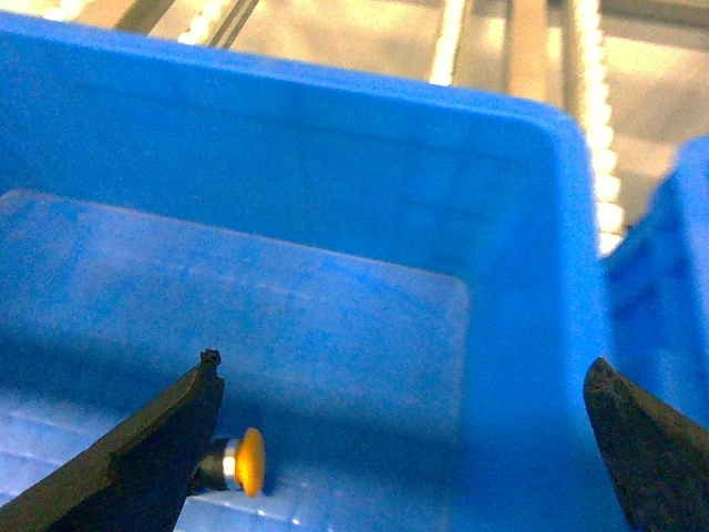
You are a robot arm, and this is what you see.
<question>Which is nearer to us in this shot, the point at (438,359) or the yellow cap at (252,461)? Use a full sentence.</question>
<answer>Between the point at (438,359) and the yellow cap at (252,461), the one that comes first in depth is the yellow cap at (252,461).</answer>
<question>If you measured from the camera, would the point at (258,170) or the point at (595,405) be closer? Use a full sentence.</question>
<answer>Measured from the camera, the closer of the point at (258,170) and the point at (595,405) is the point at (595,405).</answer>
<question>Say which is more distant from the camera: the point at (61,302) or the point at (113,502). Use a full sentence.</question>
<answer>In this photo, of the point at (61,302) and the point at (113,502), the more distant one is the point at (61,302).</answer>
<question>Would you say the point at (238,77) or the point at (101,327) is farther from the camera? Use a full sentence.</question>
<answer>Of the point at (238,77) and the point at (101,327), the one sitting further away is the point at (101,327).</answer>
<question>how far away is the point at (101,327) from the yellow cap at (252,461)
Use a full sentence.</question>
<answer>The segment joining the yellow cap at (252,461) and the point at (101,327) has a length of 15.5 centimetres.</answer>
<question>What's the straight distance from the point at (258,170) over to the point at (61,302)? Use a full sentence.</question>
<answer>A straight line from the point at (258,170) to the point at (61,302) would be 17.8 centimetres long.</answer>
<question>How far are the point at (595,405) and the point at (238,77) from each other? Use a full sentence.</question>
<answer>Measured point to point, the point at (595,405) and the point at (238,77) are 20.5 centimetres apart.</answer>
